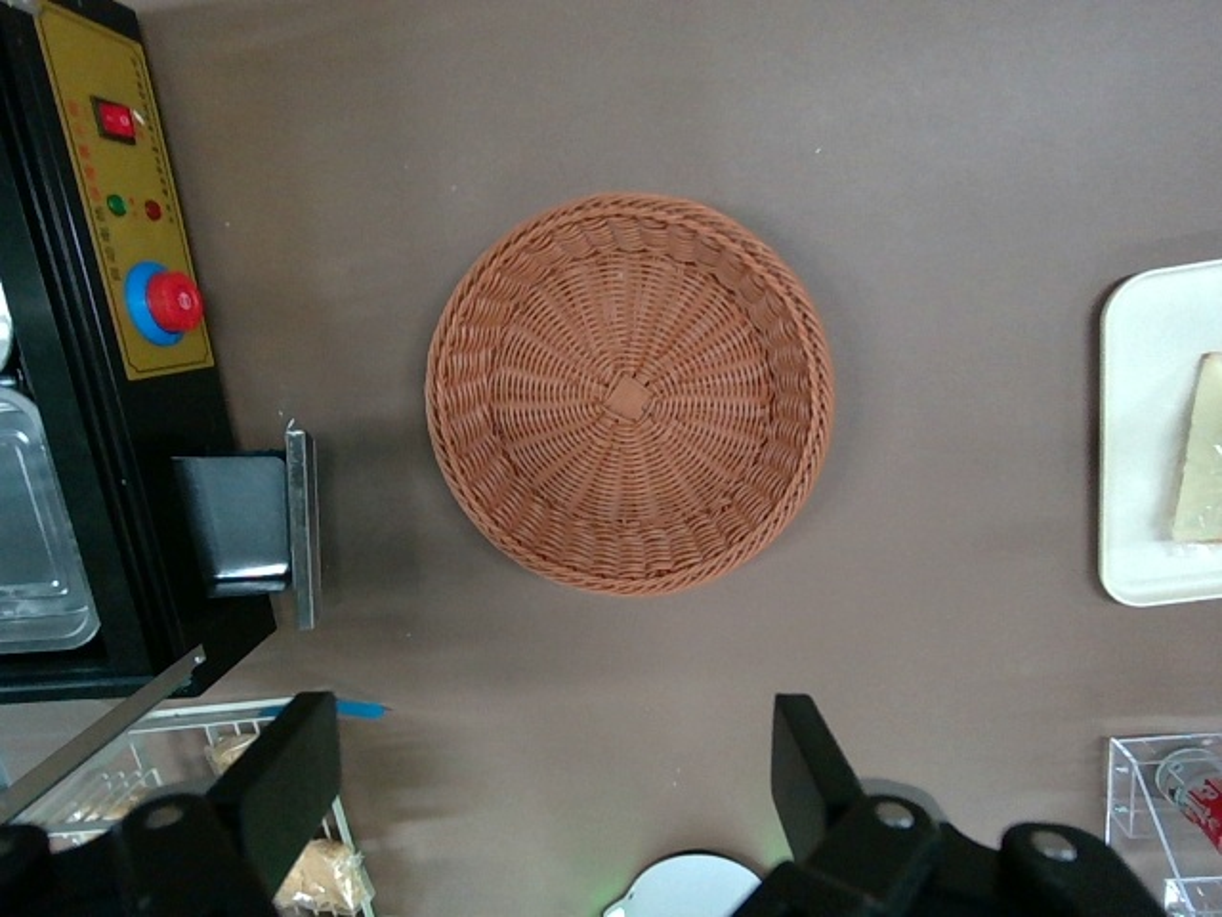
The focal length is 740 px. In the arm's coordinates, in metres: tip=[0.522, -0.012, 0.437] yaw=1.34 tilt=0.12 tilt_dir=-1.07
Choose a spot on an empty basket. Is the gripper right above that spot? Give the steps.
Empty basket: at (631, 394)
Spot straight below the gripper: (646, 401)
Offset right in the picture ~ -0.013 m
Offset up in the picture ~ 0.005 m
Picture right, in the arm's axes = (cos(yaw), sin(yaw)) = (cos(1.34), sin(1.34)) = (0.229, 0.973)
Picture up, in the arm's axes = (-sin(yaw), cos(yaw)) = (-0.973, 0.229)
Move = offset right * picture right + offset up * picture up = -0.013 * (0.229, 0.973) + 0.005 * (-0.973, 0.229) = (-0.008, -0.012) m
Goal = tip + move = (0.522, -0.012) + (-0.008, -0.012) = (0.514, -0.024) m
Distance to move = sqrt((-0.008)**2 + (-0.012)**2) = 0.014 m
Lined up (within 0.02 m)? 0.014 < 0.02, so yes
